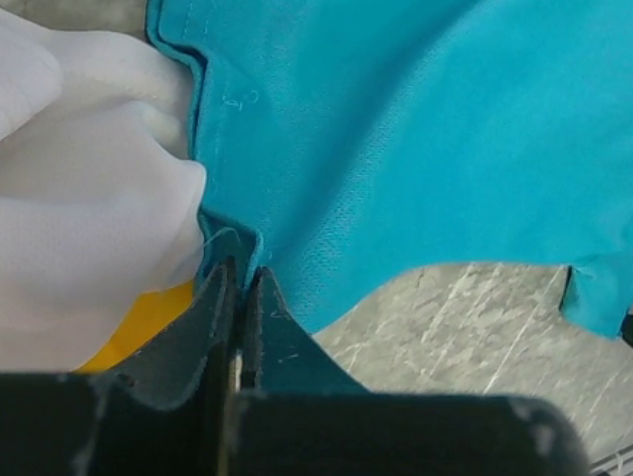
camera depth of the surface at <595, 83>: 0.320 metres
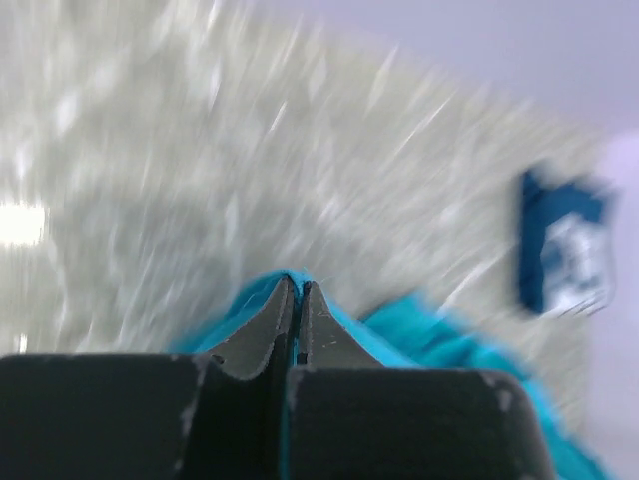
camera depth of the surface at <369, 252>: 0.410 metres
